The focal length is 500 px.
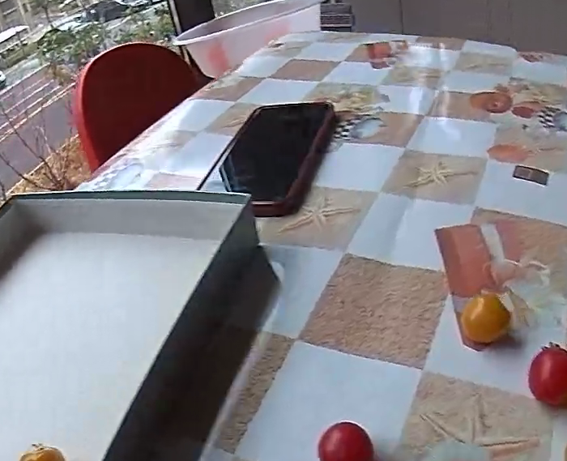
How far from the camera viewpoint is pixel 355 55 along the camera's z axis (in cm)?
57.2

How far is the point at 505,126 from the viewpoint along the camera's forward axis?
0.384 metres

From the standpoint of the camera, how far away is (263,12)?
1.313 m

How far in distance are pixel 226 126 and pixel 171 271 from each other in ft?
0.664

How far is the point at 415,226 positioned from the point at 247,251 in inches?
3.96

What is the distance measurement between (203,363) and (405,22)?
1.583 m

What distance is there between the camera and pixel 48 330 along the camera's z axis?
274 millimetres

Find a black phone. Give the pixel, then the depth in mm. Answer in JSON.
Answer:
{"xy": [281, 156], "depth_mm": 373}

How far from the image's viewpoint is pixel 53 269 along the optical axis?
32.1 cm

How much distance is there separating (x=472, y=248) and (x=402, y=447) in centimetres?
13.2

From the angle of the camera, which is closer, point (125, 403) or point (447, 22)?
point (125, 403)

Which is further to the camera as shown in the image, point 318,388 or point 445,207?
point 445,207

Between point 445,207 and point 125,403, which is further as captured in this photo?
point 445,207

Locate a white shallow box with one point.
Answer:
[176, 290]

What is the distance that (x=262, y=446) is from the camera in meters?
0.194

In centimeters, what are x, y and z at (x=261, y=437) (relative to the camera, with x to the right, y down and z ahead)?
(-1.0, 8.7, 19.8)

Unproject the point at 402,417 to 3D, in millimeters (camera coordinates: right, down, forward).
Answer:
(50, 77, 193)

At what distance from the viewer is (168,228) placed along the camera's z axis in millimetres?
315

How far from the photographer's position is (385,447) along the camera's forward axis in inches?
7.19
